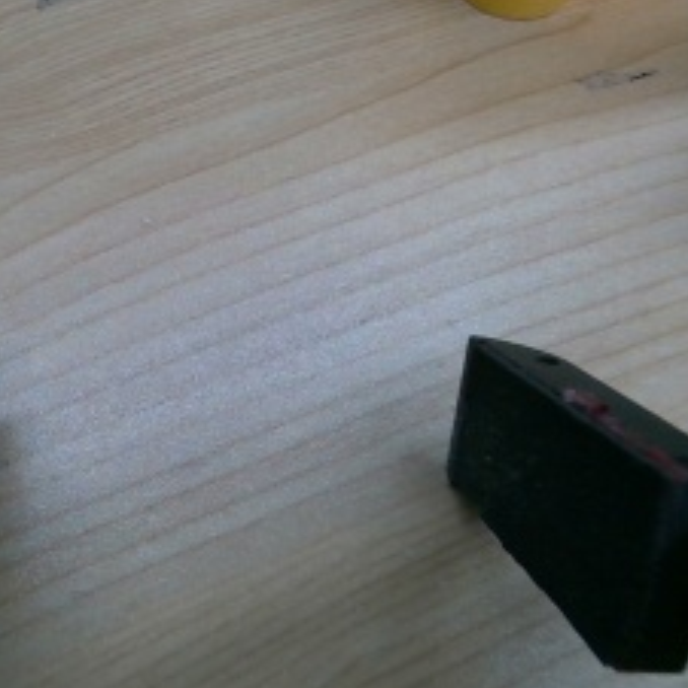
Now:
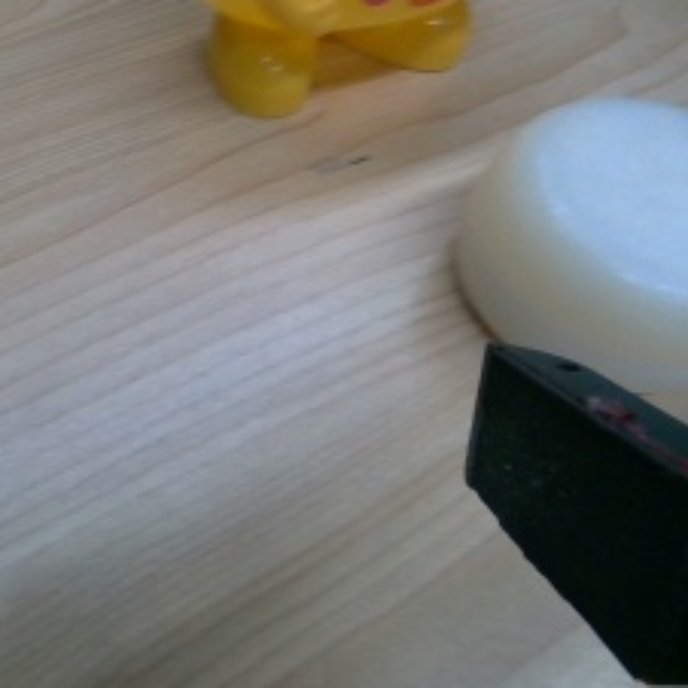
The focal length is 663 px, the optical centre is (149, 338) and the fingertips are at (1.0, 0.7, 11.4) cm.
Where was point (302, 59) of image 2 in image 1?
out of view
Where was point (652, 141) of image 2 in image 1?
out of view
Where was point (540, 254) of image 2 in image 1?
out of view
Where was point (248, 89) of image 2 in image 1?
out of view
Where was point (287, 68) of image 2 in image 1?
out of view
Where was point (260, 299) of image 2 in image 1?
[521, 237]
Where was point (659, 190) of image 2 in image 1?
out of view
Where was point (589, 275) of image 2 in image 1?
out of view
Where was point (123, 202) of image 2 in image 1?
[340, 108]
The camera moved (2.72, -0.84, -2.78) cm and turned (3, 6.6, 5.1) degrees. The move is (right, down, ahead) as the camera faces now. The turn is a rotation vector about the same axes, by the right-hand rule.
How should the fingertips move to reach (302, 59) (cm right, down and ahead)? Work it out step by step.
Match in image 1: out of view, so can't triangulate
Depth ~ 18.8 cm
Right of the camera = (x - centre x) * depth / focal length = (302 - 149) * 18.8 / 663 = 4.3 cm
Down from the camera = (y - centre y) * depth / focal length = (59 - 338) * 18.8 / 663 = -7.9 cm
From the fingertips = (right, down, depth) - fingertips = (4.3, -7.9, 18.8) - (1.0, 0.7, 11.4) = (3.3, -8.6, 7.4) cm
If I closed now, would that point be between the fingertips? no
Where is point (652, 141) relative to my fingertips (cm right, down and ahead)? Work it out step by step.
Match in image 1: out of view, so can't triangulate
Depth ~ 14.3 cm
Right of the camera ~ 11.0 cm
Down from the camera ~ -4.3 cm
From the fingertips = (right, down, depth) - fingertips = (11.0, -4.3, 14.3) - (1.0, 0.7, 11.4) = (10.0, -5.0, 2.9) cm
If I closed now, would that point be between the fingertips? no
